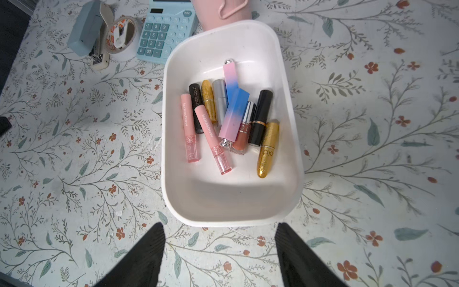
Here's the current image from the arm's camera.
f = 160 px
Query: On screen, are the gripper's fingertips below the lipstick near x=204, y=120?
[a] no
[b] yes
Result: [b] yes
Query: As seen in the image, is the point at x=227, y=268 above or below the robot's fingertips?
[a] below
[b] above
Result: [a] below
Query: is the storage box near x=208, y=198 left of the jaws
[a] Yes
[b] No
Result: [a] Yes
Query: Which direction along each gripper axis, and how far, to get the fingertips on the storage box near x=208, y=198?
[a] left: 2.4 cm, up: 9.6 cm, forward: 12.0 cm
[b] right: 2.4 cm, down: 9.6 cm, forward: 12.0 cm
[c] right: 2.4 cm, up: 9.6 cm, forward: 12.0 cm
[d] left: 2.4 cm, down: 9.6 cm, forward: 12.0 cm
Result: [d] left: 2.4 cm, down: 9.6 cm, forward: 12.0 cm
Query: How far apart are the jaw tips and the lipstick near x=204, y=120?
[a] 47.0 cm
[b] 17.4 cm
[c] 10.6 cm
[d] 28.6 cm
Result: [b] 17.4 cm
